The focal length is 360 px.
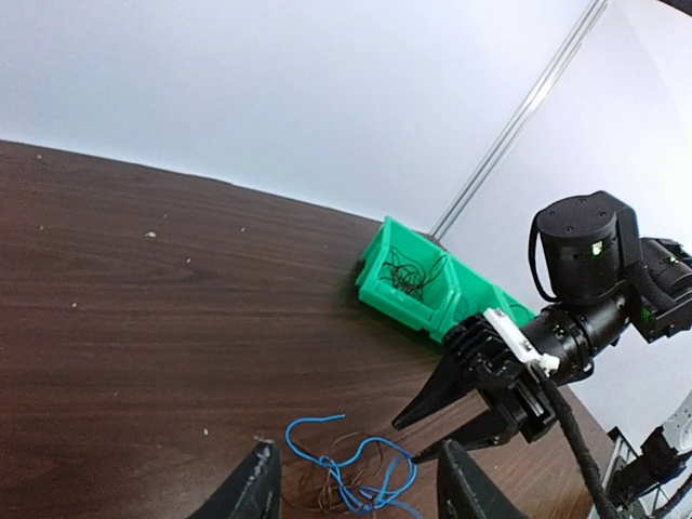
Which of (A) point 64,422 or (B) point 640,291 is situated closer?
(A) point 64,422

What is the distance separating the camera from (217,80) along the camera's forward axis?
1.534ft

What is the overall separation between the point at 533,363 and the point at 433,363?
29.5 cm

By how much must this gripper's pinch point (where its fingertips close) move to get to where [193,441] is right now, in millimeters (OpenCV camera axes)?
(-115, 68, 128)

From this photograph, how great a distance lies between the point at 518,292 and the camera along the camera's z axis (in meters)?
0.847

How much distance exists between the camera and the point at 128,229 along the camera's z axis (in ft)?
1.137

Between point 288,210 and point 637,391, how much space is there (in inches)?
32.51

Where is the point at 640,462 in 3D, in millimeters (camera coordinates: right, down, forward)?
(480, 323, 422)

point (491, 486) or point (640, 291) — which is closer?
point (491, 486)

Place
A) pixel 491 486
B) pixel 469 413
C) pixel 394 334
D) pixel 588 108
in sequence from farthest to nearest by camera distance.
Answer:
pixel 588 108, pixel 394 334, pixel 469 413, pixel 491 486

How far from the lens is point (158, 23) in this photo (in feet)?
1.190

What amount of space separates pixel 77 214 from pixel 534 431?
18.42 inches

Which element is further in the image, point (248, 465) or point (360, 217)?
point (360, 217)

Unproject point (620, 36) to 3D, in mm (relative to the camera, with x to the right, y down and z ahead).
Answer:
(696, -614, 642)

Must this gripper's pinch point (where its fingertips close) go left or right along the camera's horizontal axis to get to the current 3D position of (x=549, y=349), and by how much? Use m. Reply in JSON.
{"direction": "right", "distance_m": 0.136}

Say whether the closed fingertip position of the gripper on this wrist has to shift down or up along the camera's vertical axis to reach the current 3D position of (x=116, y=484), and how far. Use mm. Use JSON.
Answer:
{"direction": "down", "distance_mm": 79}

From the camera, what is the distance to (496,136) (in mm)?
881

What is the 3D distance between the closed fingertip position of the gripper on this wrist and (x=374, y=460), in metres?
0.232

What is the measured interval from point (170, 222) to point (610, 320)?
1.515ft

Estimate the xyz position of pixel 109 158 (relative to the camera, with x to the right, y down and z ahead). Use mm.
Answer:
(-351, -160, 424)

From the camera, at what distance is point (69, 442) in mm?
163

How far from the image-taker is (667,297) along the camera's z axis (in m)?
0.202

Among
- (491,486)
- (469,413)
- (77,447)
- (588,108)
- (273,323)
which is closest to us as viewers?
(491,486)

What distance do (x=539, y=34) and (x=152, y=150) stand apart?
892 mm

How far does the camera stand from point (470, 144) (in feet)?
2.793

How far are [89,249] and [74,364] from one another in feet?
0.452

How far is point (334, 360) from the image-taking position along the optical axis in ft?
1.227
